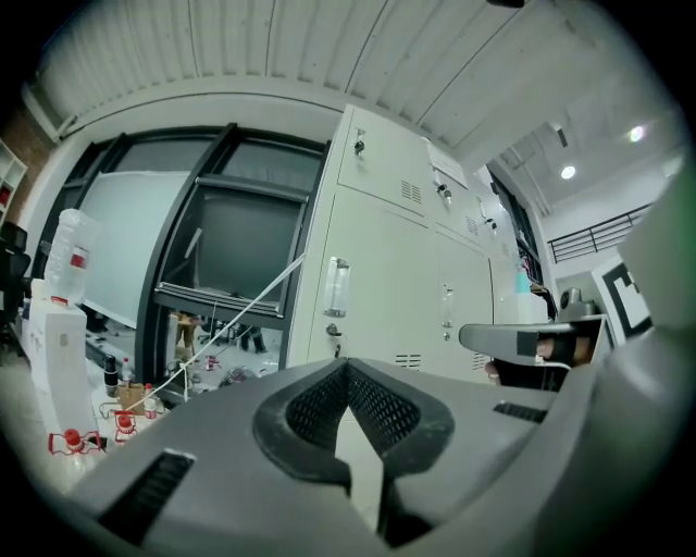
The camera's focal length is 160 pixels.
What's the z-distance of the locker doors at pixel (x=381, y=273) from the camera? Around 12.9 in.
How far is the point at (x=289, y=134) from where the picture was taken? Its depth is about 46.2 in.
From where this photo was taken, how far away is the point at (x=334, y=385)? Roughly 3.5 in from the viewpoint.
